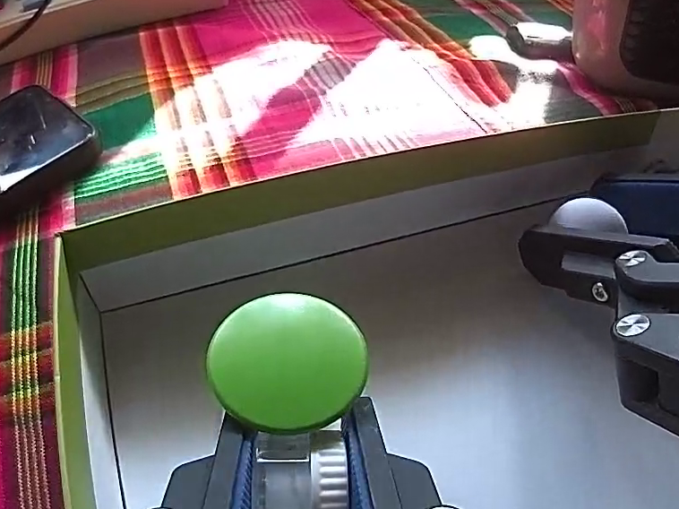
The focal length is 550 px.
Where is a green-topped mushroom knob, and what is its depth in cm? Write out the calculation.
Pixel: (288, 361)
Opposite edges: (204, 364), (368, 364)
Size in pixels = 368 - 204 = 164 px
Real size: about 3.3 cm
Distance = focal length * real size / size in pixels = 550 * 3.3 / 164 = 11.1 cm
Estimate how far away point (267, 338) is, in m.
0.112
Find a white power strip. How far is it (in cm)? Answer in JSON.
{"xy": [47, 19], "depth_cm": 26.4}
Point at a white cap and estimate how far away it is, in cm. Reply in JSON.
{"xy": [302, 496], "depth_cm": 9.4}
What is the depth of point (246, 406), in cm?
10.2
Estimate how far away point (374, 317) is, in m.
0.153
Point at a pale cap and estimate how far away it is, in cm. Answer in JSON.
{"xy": [588, 213], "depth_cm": 14.2}
